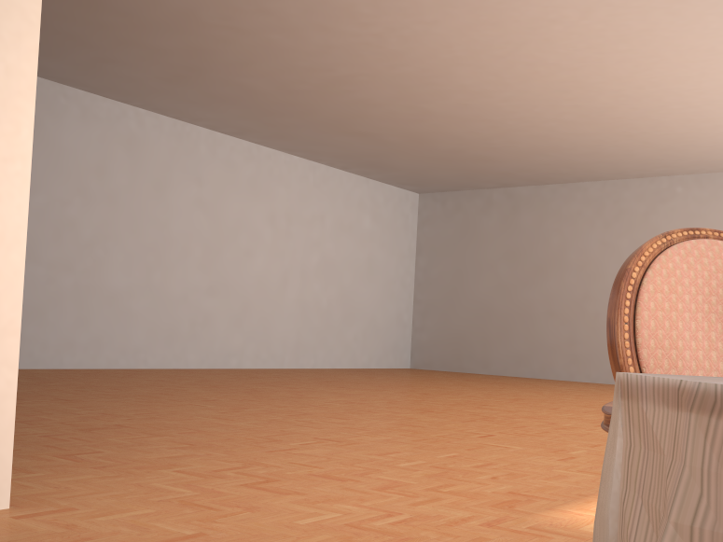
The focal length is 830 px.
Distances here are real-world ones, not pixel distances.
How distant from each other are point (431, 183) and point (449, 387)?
6.66 m

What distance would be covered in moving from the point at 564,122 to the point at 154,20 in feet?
20.2

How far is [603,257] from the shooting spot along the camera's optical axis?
16221 millimetres

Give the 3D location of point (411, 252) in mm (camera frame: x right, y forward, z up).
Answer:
(1146, 18804, 419)

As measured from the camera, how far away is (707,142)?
13.0 m

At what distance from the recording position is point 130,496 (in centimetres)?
333

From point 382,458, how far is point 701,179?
12498 mm

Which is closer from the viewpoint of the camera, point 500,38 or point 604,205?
point 500,38

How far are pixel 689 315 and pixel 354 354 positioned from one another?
1581 cm

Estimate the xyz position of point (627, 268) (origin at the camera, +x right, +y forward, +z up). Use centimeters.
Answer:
(46, 143, 0)

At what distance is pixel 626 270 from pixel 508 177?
50.9 ft

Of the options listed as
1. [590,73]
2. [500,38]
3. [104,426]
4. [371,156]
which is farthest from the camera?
[371,156]

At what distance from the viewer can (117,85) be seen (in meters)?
11.7

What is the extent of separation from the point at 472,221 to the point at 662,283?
55.2 feet

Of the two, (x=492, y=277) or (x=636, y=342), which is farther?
(x=492, y=277)

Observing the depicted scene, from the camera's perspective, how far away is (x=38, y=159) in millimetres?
11547

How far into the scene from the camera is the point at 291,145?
587 inches

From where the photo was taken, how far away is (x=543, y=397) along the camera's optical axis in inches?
426

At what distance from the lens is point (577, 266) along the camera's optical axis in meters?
16.5

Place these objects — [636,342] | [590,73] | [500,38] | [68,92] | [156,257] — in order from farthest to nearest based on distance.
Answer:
[156,257] → [68,92] → [590,73] → [500,38] → [636,342]

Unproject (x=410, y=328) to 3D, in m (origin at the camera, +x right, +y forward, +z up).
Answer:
(1.10, 18.73, -1.32)

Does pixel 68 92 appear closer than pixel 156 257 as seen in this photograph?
Yes

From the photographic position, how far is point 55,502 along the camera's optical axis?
3161mm
